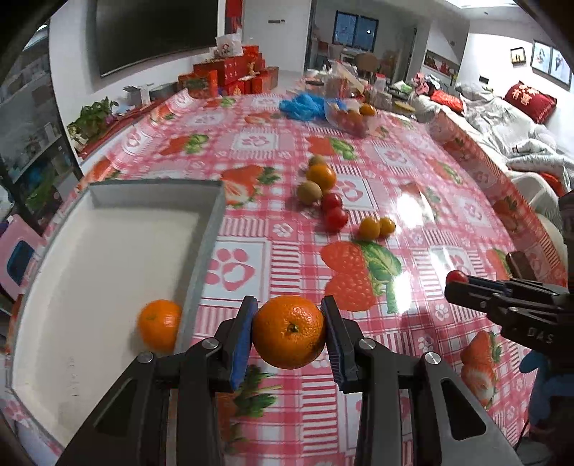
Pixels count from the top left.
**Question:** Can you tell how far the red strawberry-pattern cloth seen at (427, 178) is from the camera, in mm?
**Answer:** About 328 millimetres.

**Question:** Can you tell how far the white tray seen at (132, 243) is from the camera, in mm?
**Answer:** About 194 millimetres.

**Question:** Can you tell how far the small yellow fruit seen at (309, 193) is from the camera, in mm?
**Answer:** About 237 millimetres.

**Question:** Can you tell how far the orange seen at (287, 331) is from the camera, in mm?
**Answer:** About 93 millimetres.

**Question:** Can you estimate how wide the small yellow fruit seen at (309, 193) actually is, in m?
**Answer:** About 0.027 metres.

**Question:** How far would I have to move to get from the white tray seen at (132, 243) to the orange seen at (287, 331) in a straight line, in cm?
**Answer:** About 19.9 centimetres.

